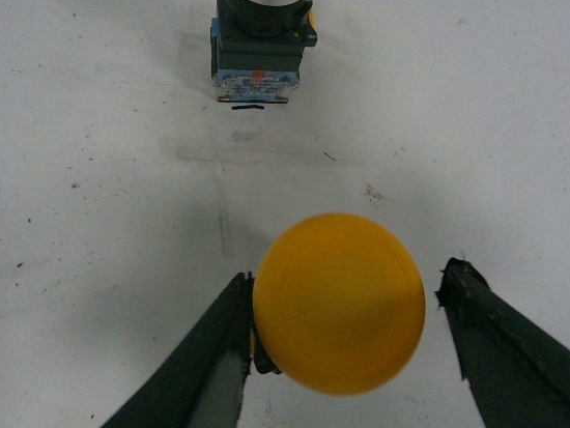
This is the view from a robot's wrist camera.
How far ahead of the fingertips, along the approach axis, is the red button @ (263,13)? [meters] 0.072 m
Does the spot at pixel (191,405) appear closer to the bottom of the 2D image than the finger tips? yes
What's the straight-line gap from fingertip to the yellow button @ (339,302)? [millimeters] 15 mm
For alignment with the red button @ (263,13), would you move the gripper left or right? left
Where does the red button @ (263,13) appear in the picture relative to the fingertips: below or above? above
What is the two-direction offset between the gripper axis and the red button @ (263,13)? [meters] 0.019 m left, 0.050 m up
